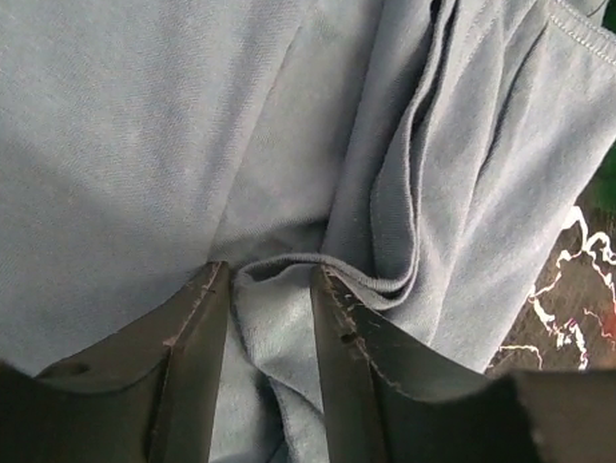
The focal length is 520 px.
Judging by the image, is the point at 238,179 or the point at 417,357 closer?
the point at 417,357

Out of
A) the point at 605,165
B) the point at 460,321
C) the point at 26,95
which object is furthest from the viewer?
the point at 605,165

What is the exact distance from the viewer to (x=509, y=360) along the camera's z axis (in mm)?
266

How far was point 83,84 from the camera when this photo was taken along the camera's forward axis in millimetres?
115

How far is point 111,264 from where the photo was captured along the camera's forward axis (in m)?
0.126

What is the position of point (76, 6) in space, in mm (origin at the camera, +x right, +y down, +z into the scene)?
(-52, -51, 112)

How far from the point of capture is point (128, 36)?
0.391 feet

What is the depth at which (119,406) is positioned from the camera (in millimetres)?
54

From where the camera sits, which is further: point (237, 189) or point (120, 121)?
point (237, 189)

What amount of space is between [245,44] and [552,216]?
0.142 metres

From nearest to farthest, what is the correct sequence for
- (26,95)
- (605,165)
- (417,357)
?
(417,357), (26,95), (605,165)

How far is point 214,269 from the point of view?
13.6 centimetres

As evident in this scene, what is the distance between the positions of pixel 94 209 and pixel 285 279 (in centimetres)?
5.5

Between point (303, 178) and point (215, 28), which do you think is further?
point (303, 178)

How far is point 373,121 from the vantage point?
154 millimetres

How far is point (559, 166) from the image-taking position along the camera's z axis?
8.35 inches

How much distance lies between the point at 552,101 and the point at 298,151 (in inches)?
4.51

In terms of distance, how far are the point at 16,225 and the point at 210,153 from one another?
0.050 meters

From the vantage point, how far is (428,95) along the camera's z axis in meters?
0.158

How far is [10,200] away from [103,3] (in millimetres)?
50

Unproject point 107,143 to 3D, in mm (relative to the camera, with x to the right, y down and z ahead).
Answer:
(-48, -21, 120)

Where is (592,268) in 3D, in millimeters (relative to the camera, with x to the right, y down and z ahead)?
(159, 20, 301)

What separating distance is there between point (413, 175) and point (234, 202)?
0.053 meters
